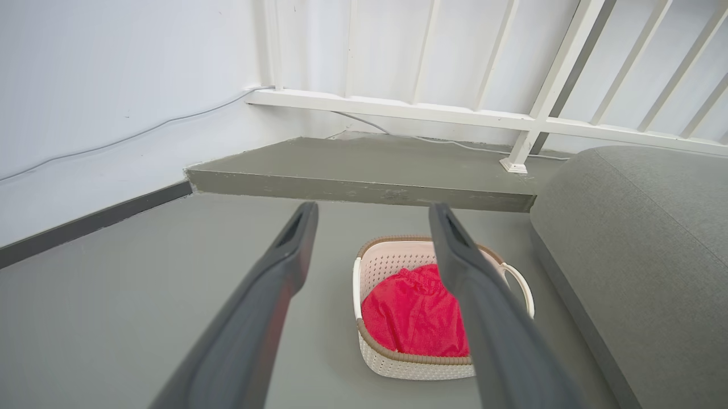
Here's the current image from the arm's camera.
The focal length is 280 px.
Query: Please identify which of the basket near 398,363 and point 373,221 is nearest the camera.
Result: the basket near 398,363
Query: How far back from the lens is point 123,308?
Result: about 0.51 m
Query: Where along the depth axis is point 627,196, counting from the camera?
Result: about 0.46 m
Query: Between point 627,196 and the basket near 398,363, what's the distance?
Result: about 0.47 m
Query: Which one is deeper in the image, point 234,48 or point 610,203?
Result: point 234,48
